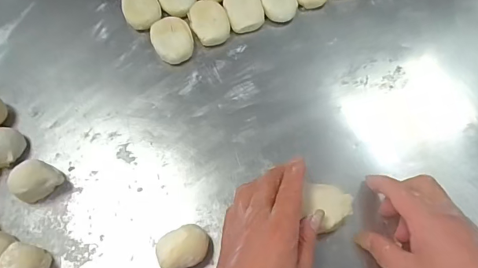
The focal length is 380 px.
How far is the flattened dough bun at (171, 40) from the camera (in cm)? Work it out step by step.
Edge pixels: (171, 16), (171, 64)
Actual size ~ 5.8 cm
Size in the image = 64 - 16 = 48 px
Depth = focal length * actual size / size in the image = 380 * 5.8 / 48 = 45.9 cm
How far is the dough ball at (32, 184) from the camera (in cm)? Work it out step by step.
Edge pixels: (15, 196), (52, 165)
Actual size ~ 4.8 cm
Size in the image = sqrt((52 - 15)**2 + (196 - 165)**2) = 48 px
Depth = focal length * actual size / size in the image = 380 * 4.8 / 48 = 38.0 cm
